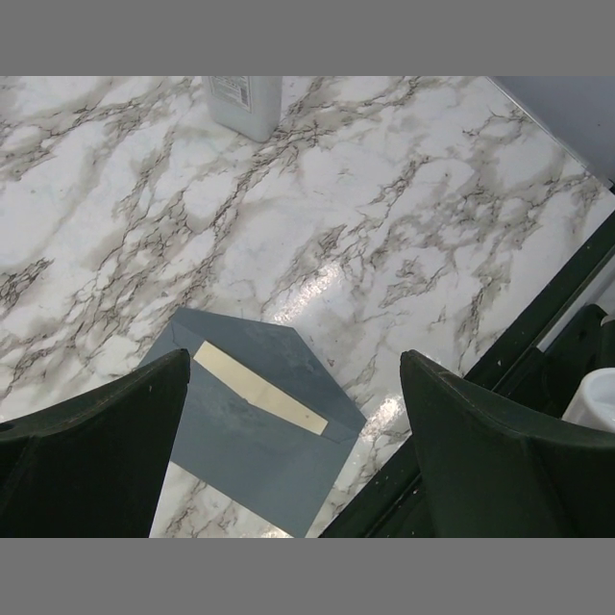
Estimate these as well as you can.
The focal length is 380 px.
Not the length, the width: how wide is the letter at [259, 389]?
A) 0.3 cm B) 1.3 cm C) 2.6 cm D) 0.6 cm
C
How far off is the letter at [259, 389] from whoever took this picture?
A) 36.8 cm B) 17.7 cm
A
